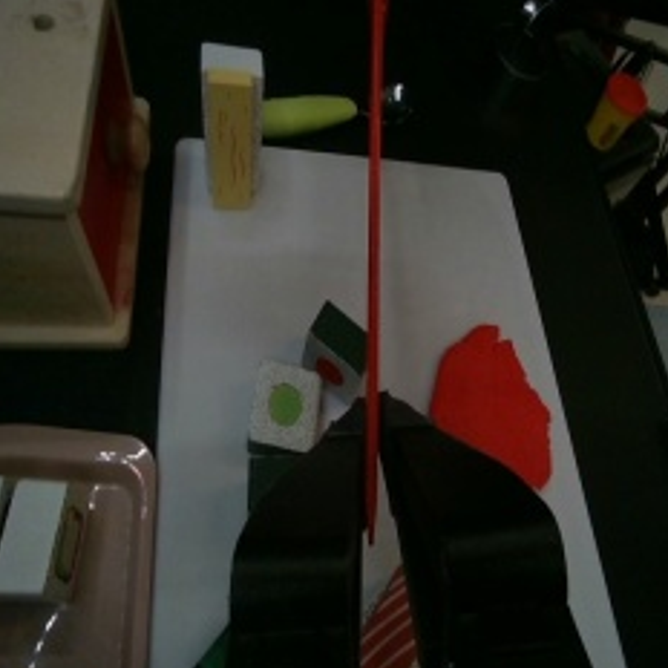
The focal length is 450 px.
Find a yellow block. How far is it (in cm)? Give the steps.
Location: (228, 96)
Edges: (208, 139), (251, 139)
Apparent size = 251 - 208 = 43 px
True size ~ 2.6 cm
Depth = focal length * true size / apparent size = 450 * 2.6 / 43 = 27.2 cm
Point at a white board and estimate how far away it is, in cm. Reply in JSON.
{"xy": [249, 286], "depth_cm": 30.2}
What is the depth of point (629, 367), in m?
0.36
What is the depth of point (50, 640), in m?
0.21
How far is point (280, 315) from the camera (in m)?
0.30
